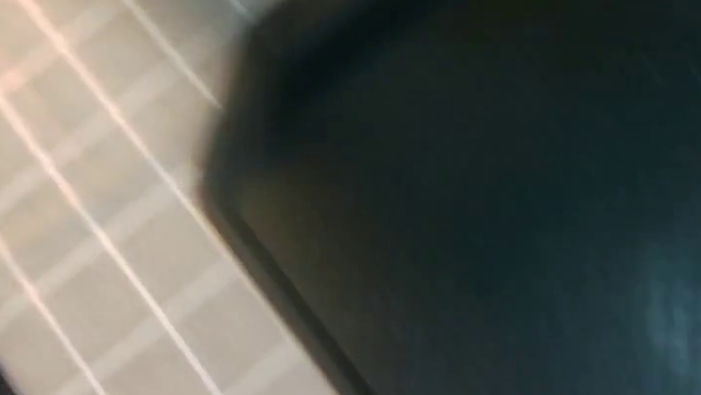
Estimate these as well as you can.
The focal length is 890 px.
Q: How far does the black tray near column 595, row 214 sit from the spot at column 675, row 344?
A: about 6.6 cm
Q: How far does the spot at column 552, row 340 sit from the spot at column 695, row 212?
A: about 8.4 cm
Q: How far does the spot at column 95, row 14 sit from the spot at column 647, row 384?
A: about 32.0 cm
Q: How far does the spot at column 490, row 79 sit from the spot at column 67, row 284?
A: about 21.6 cm
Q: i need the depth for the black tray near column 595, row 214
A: about 38.3 cm
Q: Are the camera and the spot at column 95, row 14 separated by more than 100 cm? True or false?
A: false
